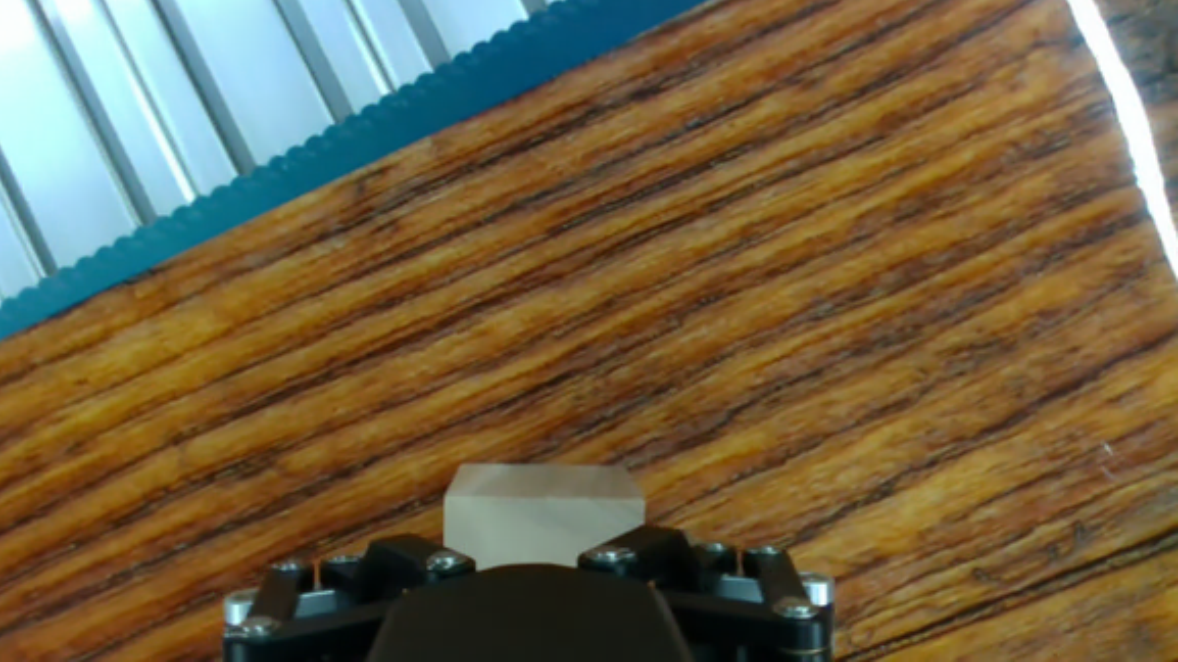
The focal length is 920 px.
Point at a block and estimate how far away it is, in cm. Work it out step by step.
Location: (527, 511)
Endpoints: (446, 516), (644, 516)
Size in the image = 644 - 446 = 198 px
True size: about 5.5 cm
Depth = focal length * true size / size in the image = 920 * 5.5 / 198 = 25.6 cm
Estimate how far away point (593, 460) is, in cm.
32.4
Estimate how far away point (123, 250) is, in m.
0.33
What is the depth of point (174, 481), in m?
0.32
